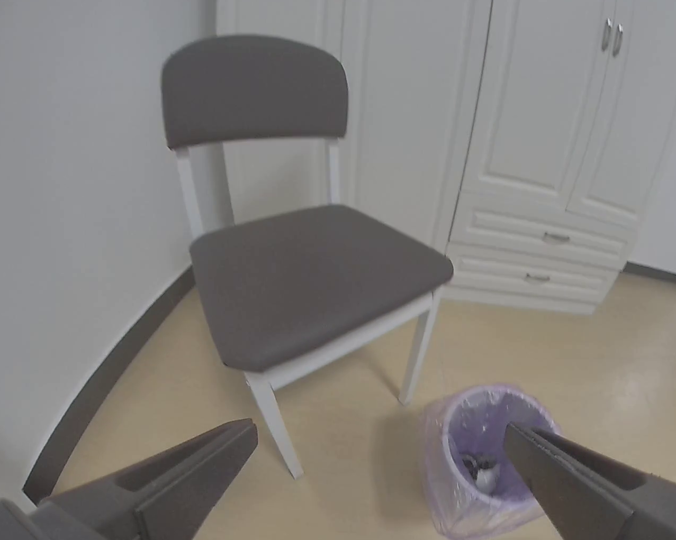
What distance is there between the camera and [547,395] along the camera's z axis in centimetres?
63.8

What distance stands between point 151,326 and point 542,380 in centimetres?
134.5

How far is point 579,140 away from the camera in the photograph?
62.2 cm

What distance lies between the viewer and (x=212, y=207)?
3.859 ft

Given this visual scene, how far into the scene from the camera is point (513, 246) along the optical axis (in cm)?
85.8

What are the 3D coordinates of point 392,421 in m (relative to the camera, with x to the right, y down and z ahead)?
(0.132, 0.387, 0.629)

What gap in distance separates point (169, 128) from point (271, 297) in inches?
14.19

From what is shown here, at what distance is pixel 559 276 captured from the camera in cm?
87.3

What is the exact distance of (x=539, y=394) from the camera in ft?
2.12

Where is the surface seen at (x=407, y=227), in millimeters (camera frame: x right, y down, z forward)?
(238, -148, 921)

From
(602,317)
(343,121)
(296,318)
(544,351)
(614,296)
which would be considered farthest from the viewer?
(614,296)

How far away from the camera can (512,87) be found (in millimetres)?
609

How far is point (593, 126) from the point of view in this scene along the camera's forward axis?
1.918 feet

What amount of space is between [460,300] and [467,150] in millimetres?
593

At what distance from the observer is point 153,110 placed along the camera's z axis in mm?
753

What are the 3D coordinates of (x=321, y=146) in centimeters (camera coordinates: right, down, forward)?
(-5.7, -38.8, 83.0)

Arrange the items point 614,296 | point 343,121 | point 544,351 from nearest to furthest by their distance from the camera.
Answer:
1. point 343,121
2. point 544,351
3. point 614,296

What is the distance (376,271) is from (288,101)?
39.4 centimetres

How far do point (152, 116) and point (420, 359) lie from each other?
108.1 centimetres

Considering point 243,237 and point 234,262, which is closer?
point 234,262

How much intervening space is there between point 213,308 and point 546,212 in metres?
1.00

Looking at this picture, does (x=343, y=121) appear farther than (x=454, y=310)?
No

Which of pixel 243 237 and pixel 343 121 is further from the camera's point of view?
pixel 343 121
